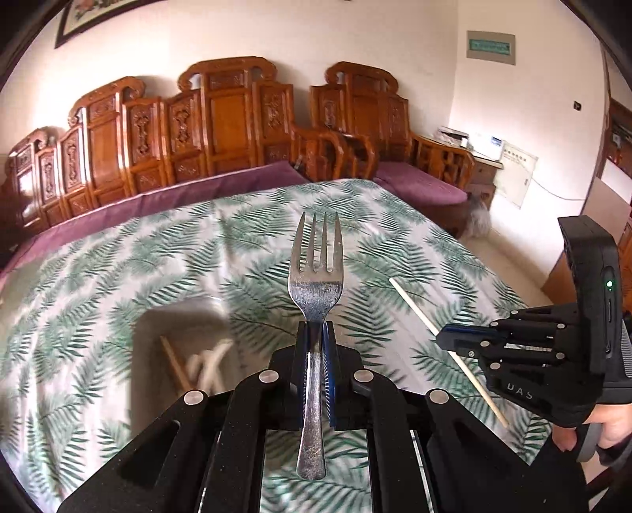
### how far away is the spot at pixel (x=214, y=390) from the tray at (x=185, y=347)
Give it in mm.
81 mm.

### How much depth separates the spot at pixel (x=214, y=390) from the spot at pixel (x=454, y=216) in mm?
894 mm.

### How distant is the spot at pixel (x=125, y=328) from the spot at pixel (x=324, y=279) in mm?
330 mm.

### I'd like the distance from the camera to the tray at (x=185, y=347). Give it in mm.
266 mm.

